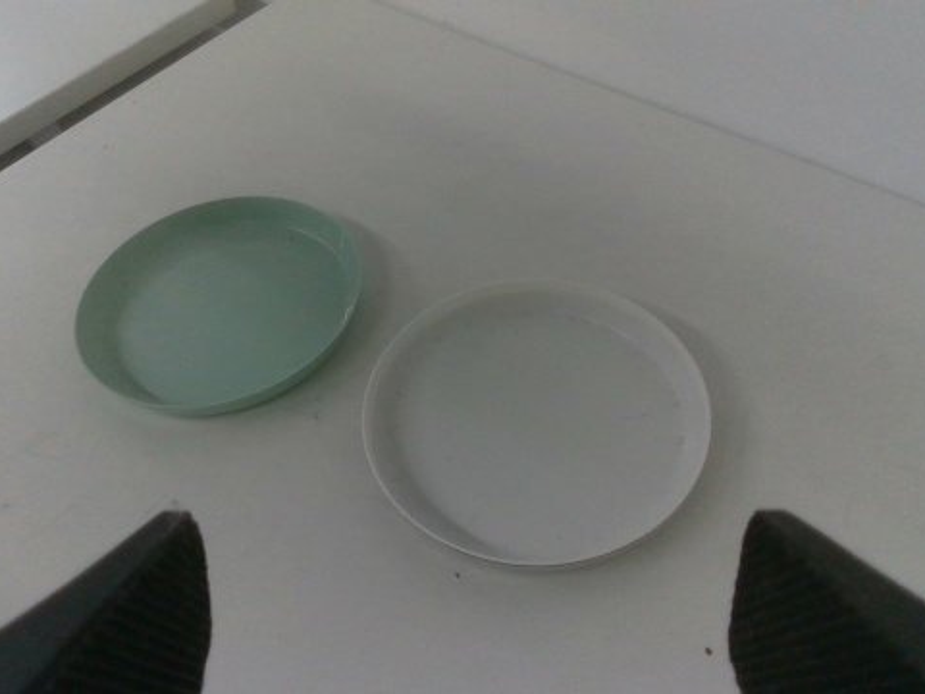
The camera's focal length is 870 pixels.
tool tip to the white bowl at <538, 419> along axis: 349 mm
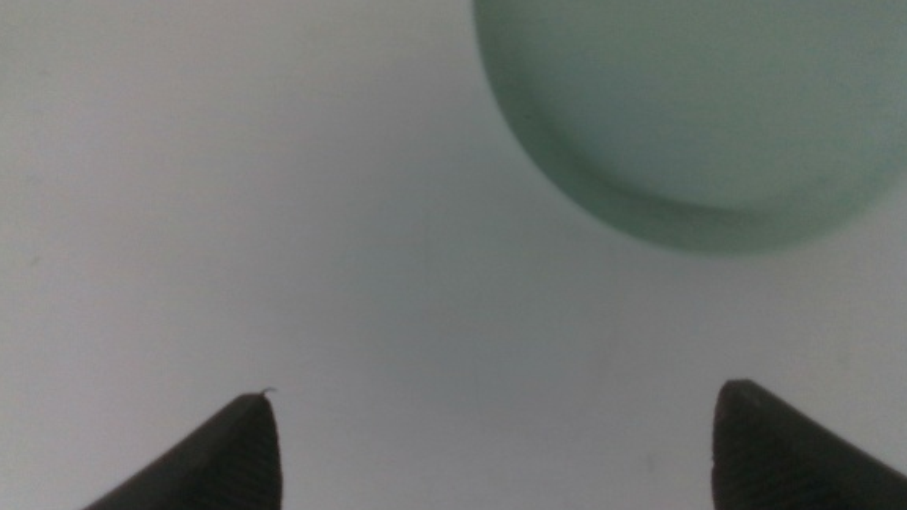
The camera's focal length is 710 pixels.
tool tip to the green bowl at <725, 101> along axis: 177 mm
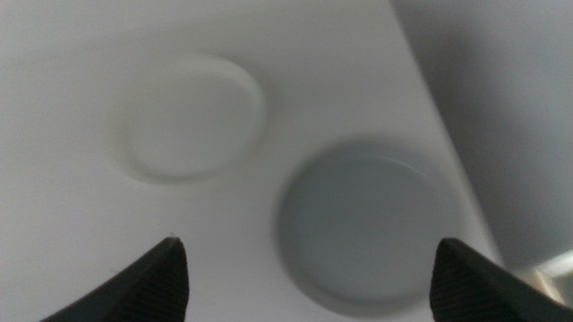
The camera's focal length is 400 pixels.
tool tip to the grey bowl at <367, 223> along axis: 269 mm
